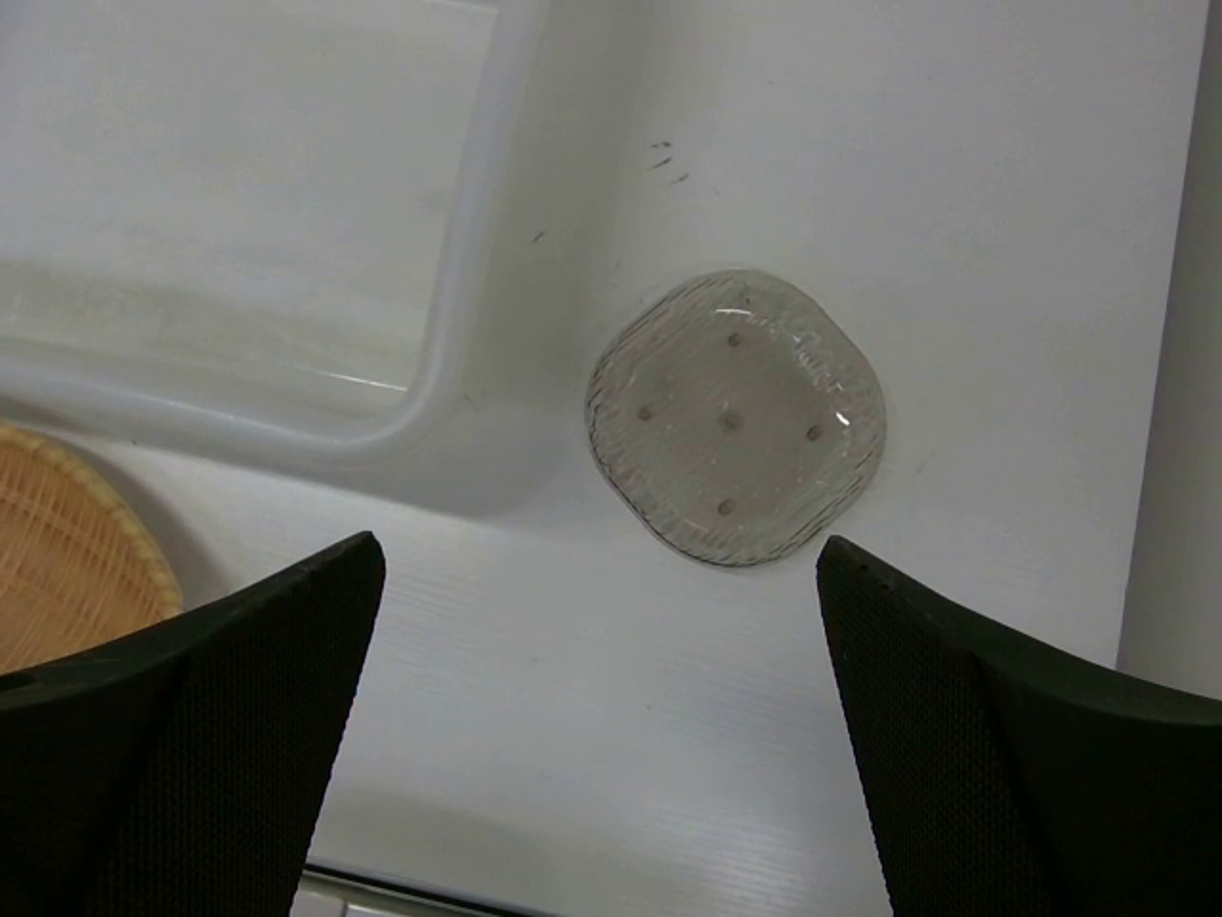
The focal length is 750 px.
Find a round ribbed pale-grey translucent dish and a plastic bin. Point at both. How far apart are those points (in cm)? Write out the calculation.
Round ribbed pale-grey translucent dish: at (736, 415), depth: about 40.1 cm
Plastic bin: at (252, 186), depth: about 40.8 cm
Offset in the image plane: about 29.2 cm
Depth offset = 40.8 - 40.1 = 0.7 cm
Total distance = sqrt(offset in the image plane^2 + depth offset^2) = sqrt(29.2^2 + 0.7^2) = 29.2 cm
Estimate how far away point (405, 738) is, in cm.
38.0
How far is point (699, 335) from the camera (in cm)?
40.6
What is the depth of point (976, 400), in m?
0.403
